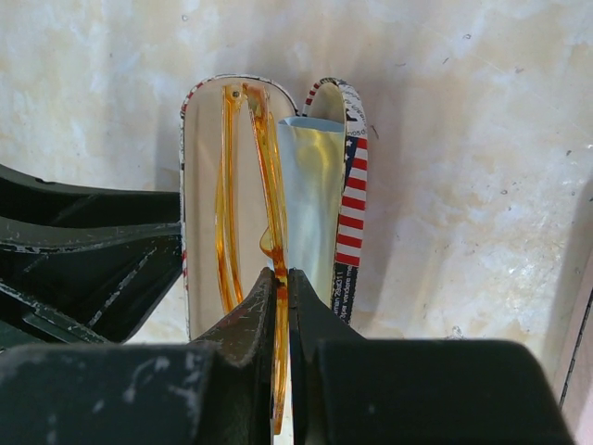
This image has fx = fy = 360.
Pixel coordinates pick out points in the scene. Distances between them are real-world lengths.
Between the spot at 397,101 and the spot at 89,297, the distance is 17.6 centimetres.
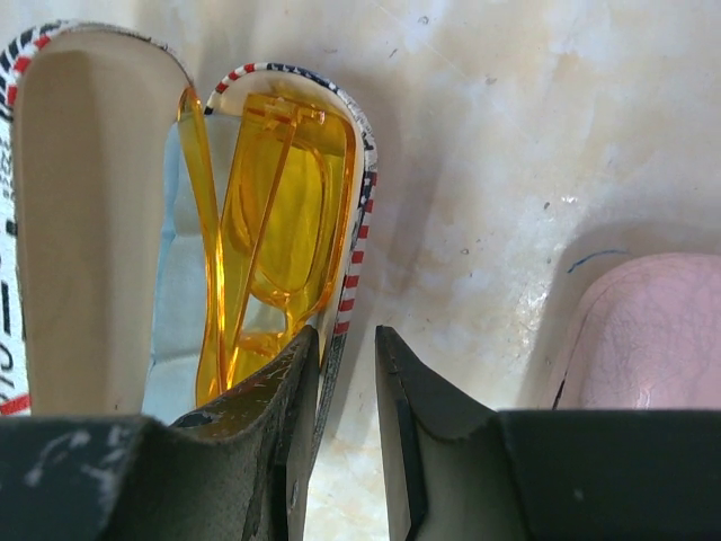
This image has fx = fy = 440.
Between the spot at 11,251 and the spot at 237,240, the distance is 6.3 centimetres.
